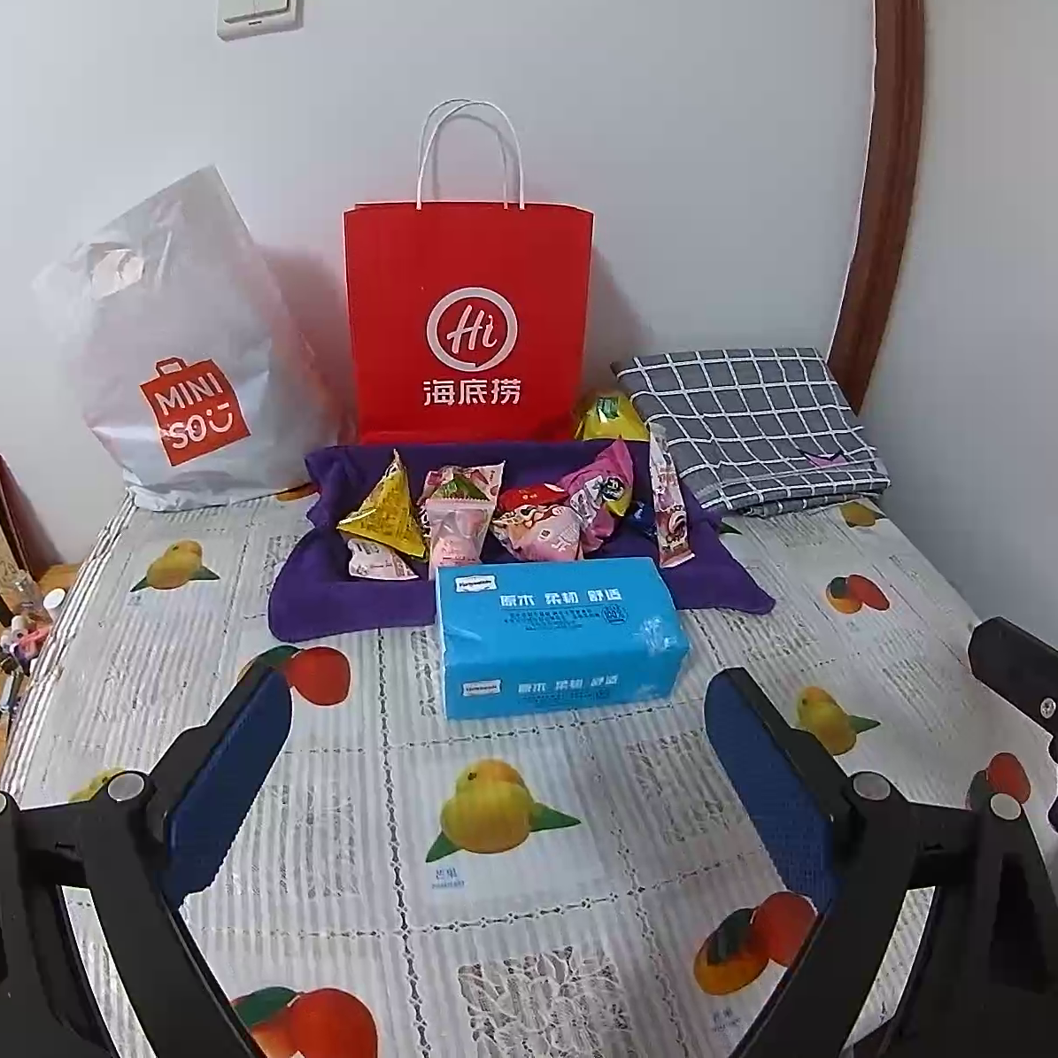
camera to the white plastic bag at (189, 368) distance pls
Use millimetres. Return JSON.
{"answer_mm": 408}

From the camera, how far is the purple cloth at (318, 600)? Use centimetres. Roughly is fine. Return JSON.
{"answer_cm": 37}

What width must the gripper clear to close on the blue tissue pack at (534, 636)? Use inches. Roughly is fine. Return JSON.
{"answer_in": 4}

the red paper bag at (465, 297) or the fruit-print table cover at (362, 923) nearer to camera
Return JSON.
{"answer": "fruit-print table cover"}

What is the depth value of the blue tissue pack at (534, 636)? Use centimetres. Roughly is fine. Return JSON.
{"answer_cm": 32}

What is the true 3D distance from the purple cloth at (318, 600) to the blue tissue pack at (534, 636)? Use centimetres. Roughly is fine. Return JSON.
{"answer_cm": 16}

